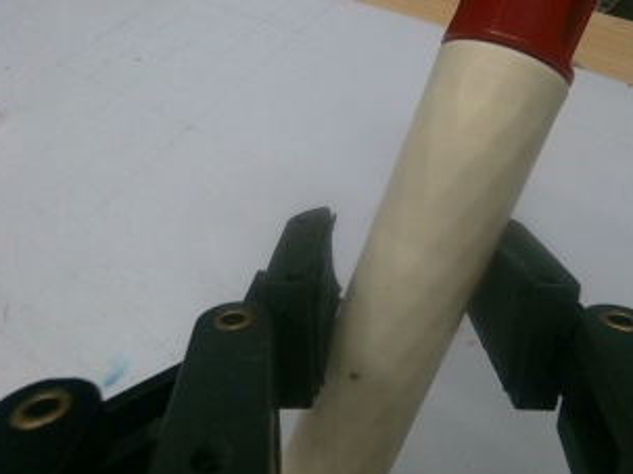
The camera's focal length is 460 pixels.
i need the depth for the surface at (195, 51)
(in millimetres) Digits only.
305
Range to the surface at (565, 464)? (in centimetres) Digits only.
14.7
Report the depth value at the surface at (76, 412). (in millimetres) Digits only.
59
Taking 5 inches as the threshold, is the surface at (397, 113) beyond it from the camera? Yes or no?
Yes
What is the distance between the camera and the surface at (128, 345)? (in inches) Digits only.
7.7
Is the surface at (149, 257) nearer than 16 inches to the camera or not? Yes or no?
Yes
